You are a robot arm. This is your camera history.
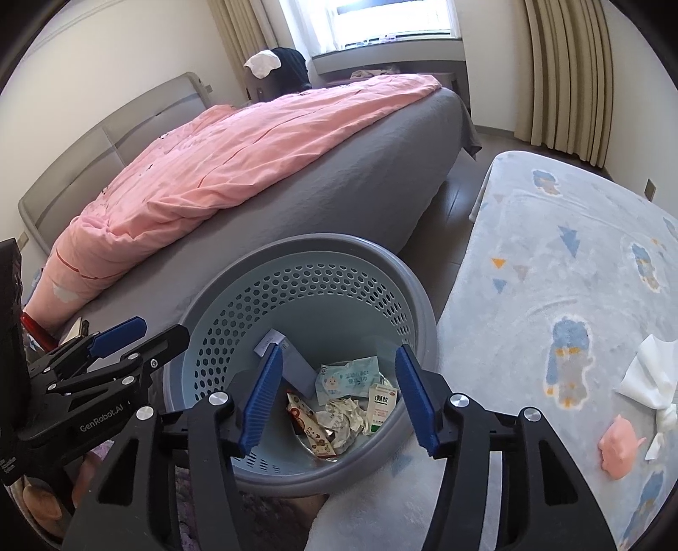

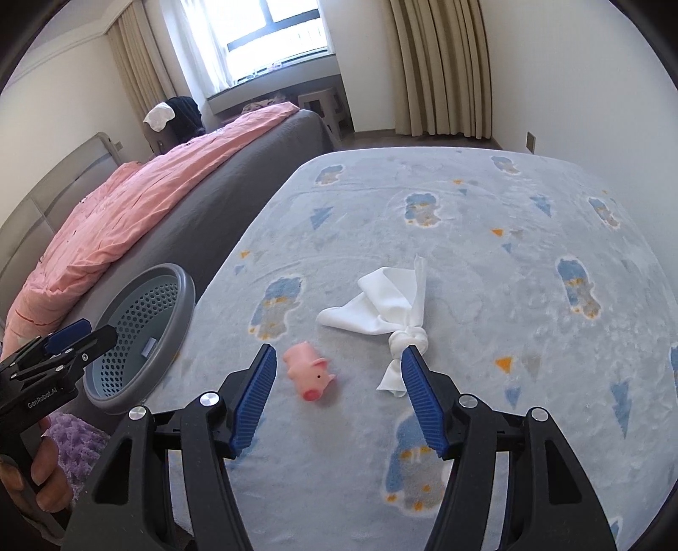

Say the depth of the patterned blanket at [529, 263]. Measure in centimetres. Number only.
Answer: 23.4
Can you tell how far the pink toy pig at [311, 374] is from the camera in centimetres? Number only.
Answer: 18.3
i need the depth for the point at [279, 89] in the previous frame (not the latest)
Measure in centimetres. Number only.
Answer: 146.4
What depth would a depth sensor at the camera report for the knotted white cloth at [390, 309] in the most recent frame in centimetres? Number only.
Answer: 21.5
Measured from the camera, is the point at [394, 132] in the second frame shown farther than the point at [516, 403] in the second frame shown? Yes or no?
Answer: Yes.
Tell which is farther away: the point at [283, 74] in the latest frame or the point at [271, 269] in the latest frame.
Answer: point at [283, 74] in the latest frame
